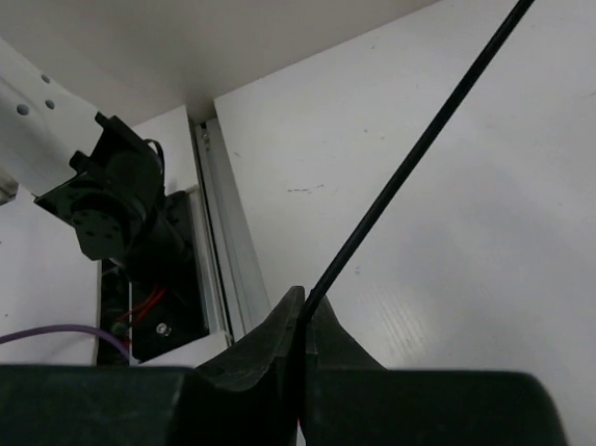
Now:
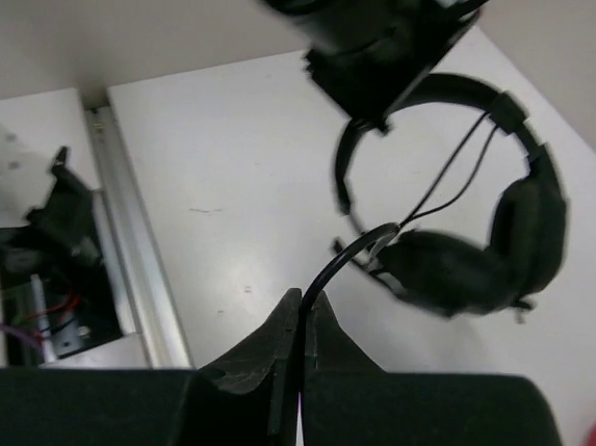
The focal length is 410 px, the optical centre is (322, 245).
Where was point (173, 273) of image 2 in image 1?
[266, 260]
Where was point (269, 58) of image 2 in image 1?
[373, 32]
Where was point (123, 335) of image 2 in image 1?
[209, 332]
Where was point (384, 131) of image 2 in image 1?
moved
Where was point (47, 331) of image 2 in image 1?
[131, 332]
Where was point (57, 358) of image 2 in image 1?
[140, 360]
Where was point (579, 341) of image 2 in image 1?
out of view
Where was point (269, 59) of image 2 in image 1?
[373, 33]
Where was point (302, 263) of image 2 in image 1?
[429, 229]
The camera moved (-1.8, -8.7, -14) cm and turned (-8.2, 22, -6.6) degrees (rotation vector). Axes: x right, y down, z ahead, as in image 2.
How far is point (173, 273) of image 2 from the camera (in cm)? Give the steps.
Same point in image 1: (266, 260)
Lens distortion: small
Without the rotation = (266, 260) rotated by (8.2, -22, 6.6) degrees = (89, 181)
Shift in y = 181 - 273 = -92 px
Pixels from centre = 181 - 245 = -64 px
Depth = (focal length · move down - pixels from centre · move ahead) / shift = (410 · (-8.7) - (-64) · (-14)) / (-92) = (-3567 - 896) / (-92) = -4463 / (-92) = 48.5 cm
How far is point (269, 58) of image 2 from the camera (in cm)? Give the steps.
Same point in image 1: (373, 32)
Lens distortion: small
Without the rotation = (373, 32) rotated by (8.2, -22, 6.6) degrees = (241, -55)
Shift in y = -55 - 58 = -113 px
Pixels from centre = -55 - 245 = -300 px
Depth = (focal length · move down - pixels from centre · move ahead) / shift = (410 · (-8.7) - (-300) · (-14)) / (-113) = (-3567 - 4200) / (-113) = -7767 / (-113) = 68.7 cm
